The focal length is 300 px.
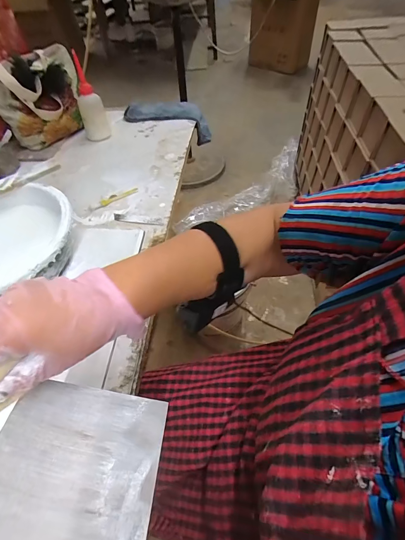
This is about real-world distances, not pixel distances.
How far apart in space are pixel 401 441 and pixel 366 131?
938 mm

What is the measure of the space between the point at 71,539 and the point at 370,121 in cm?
105.5

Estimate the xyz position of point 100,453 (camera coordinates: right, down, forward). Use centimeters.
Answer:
(-7.2, 12.8, 21.0)

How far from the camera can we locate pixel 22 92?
0.63m

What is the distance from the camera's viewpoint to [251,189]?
1.59 m

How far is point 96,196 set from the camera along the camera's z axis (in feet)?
1.97

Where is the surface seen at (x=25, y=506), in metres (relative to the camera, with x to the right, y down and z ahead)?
(-0.106, 0.142, 0.180)

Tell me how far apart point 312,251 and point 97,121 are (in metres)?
0.67

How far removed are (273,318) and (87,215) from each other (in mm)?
849

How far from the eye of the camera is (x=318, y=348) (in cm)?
25.1

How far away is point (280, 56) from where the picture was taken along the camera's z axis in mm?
2306

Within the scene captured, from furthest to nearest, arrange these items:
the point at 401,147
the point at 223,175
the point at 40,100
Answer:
the point at 223,175, the point at 401,147, the point at 40,100

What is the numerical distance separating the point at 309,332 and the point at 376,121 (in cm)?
85.5

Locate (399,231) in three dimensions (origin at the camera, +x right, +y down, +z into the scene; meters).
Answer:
(0.138, -0.027, 0.210)

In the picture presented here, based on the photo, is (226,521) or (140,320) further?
(226,521)

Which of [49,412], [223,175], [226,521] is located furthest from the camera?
[223,175]

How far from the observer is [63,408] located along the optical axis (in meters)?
0.23

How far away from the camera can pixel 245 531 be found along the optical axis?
0.31 m

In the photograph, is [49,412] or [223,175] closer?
[49,412]

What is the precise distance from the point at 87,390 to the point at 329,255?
0.23m

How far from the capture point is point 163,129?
0.79 meters

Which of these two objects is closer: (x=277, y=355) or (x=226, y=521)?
(x=226, y=521)

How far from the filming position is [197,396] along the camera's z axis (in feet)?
1.37
